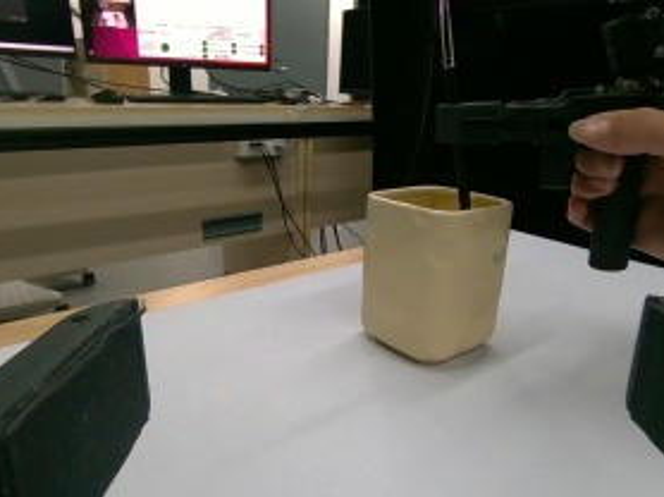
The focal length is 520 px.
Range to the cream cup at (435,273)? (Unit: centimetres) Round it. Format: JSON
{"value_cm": 33}
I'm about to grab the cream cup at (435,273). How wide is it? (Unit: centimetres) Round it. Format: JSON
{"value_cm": 10}
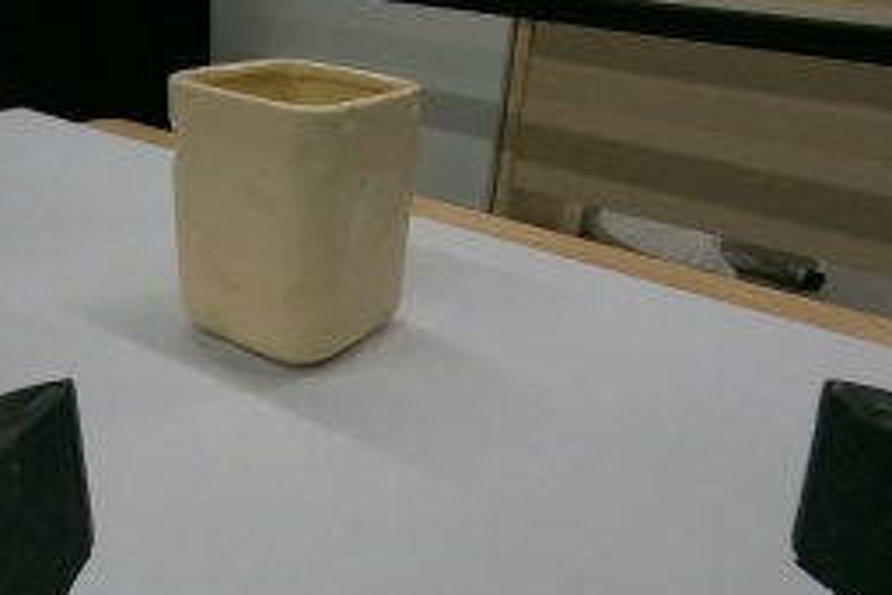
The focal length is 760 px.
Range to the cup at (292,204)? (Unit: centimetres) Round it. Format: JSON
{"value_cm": 28}
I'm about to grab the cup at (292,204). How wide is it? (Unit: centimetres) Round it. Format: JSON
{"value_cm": 10}
